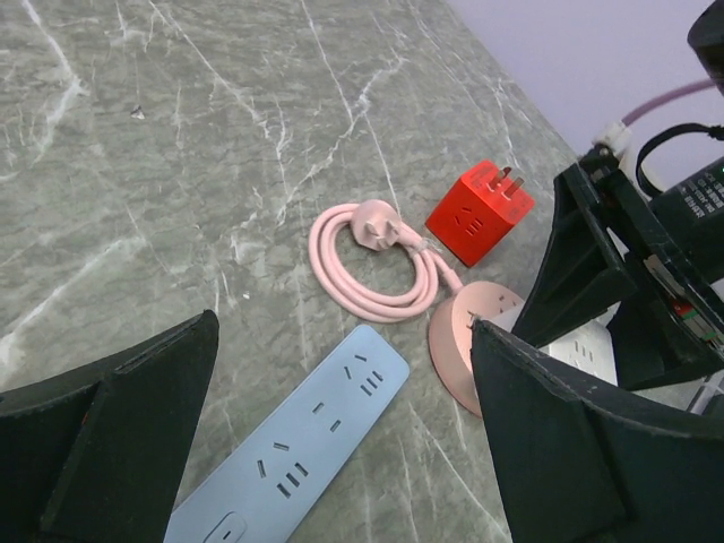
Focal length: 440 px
Rebuilding this photo as paper cutout layers, should the light blue power strip be placed behind the bright red plug? Answer: no
If the light blue power strip were perfectly sharp in this shot, would any blur on the bright red plug come from it being in front of the focus or behind the focus? Answer: behind the focus
If the wrist camera were remounted upside down, on which side of the gripper would the bright red plug show up in its photos, left or right? Answer: left
Sweeping your eyes left to right across the picture, which one do you see second, the bright red plug or the light blue power strip? Answer: the bright red plug
